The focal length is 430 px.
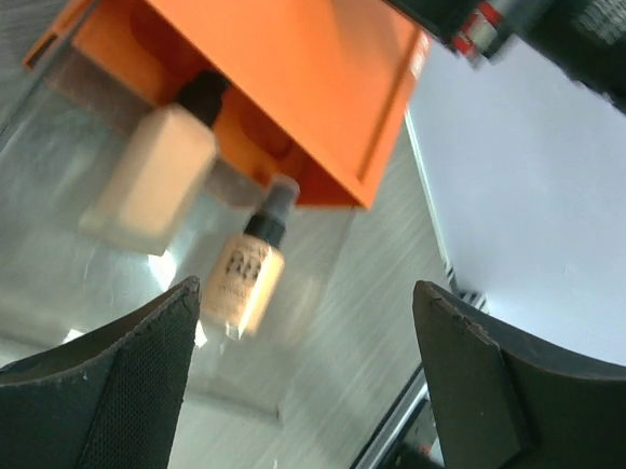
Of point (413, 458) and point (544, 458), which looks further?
point (413, 458)

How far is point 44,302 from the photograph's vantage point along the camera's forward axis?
0.855 ft

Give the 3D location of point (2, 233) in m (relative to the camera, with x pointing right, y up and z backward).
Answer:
(-0.178, 0.001, -0.244)

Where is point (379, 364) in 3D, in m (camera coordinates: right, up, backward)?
(0.080, -0.158, -0.511)

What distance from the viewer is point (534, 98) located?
19.32 inches

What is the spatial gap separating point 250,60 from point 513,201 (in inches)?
19.91

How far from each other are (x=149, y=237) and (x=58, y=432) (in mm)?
141

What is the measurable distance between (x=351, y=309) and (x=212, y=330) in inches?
6.87

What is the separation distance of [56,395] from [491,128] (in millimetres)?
575

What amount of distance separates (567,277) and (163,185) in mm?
594

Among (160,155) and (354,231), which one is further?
(354,231)

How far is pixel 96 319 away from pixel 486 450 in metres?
0.265

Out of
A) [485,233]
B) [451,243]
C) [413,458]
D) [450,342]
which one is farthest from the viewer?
[451,243]

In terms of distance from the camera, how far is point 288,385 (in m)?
0.407

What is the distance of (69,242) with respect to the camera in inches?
10.56

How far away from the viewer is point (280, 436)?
0.403 m

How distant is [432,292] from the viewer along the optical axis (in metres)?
0.127

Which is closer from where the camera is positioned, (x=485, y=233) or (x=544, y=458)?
(x=544, y=458)

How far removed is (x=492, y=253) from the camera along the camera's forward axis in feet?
2.145

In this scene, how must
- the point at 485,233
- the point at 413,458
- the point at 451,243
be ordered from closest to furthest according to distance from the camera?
1. the point at 413,458
2. the point at 485,233
3. the point at 451,243

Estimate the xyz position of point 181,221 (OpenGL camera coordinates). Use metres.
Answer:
(-0.064, 0.006, -0.209)

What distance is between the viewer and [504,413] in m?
0.080

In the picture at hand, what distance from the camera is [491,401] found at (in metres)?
0.085
